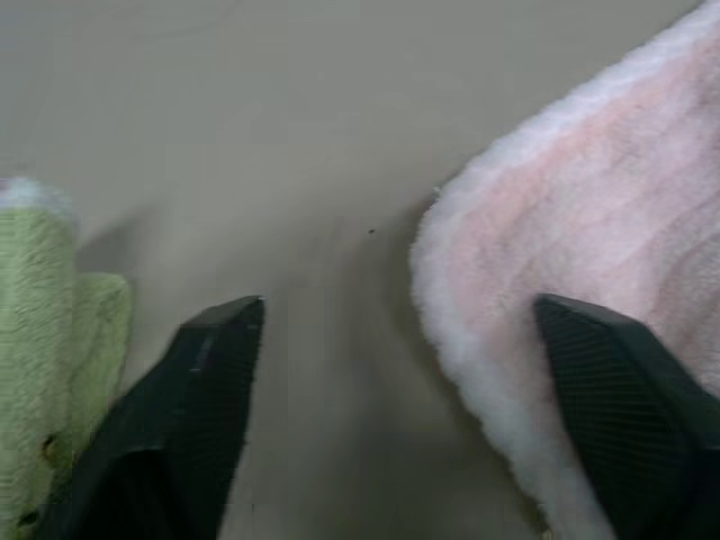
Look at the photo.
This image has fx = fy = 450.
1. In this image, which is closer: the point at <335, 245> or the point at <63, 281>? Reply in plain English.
Looks like the point at <63, 281>.
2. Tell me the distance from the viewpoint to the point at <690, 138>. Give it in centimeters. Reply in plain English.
Looks like 11.3cm.
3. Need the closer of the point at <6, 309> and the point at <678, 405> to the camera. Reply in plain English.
The point at <678, 405> is nearer.
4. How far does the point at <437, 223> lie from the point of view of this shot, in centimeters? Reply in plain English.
11.1cm from the camera.
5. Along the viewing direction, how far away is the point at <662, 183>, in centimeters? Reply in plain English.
Close to 11.0cm.
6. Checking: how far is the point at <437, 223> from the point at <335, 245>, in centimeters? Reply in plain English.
Looks like 3.5cm.
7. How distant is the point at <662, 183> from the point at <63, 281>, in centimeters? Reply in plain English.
Looks like 15.0cm.
